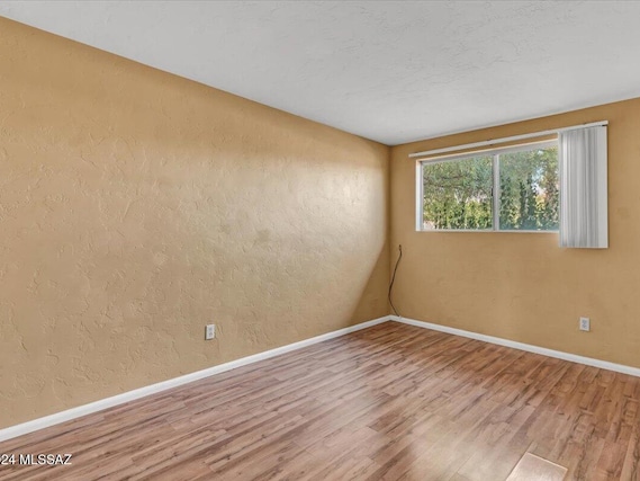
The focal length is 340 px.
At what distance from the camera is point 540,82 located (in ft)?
8.57

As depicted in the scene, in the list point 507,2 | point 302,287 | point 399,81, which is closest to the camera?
point 507,2

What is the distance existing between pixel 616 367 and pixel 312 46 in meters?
3.66

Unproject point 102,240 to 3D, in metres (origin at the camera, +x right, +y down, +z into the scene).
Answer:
(-1.47, 0.00, 2.38)

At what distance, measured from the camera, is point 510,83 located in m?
2.64

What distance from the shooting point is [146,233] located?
8.42 ft

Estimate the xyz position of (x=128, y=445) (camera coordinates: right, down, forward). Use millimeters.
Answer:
(-1083, 1163, 1981)

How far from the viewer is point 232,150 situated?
9.96ft

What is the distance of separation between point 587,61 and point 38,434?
4243mm

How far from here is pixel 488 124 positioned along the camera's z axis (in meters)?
3.65

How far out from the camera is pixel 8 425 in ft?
6.74

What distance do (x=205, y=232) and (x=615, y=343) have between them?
12.2ft

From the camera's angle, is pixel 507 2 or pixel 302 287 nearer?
pixel 507 2

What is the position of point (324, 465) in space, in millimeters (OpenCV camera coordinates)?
(26, 1180, 1788)

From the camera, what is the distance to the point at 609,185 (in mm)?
2977

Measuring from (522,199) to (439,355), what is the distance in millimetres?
1864

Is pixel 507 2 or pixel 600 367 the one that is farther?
pixel 600 367

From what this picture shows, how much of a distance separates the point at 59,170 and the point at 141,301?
1.00 m

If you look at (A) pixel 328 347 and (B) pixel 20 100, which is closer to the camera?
(B) pixel 20 100

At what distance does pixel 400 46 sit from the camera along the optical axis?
2.17 meters

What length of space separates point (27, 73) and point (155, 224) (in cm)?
113

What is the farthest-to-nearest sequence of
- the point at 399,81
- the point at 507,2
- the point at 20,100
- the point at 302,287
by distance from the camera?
the point at 302,287
the point at 399,81
the point at 20,100
the point at 507,2

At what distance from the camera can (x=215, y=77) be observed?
2710mm
